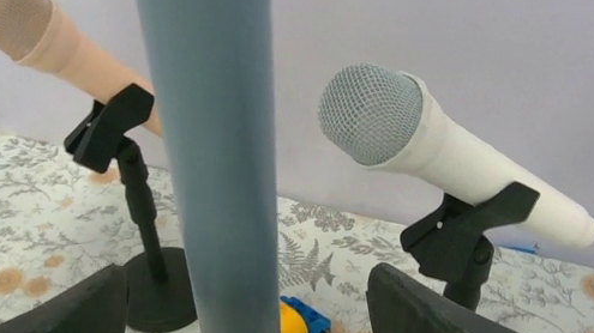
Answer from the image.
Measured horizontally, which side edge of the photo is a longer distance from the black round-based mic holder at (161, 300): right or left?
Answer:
right
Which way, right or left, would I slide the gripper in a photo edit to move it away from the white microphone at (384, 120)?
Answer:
left
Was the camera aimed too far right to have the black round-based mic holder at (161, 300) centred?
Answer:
yes
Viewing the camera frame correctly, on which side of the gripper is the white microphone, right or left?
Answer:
right
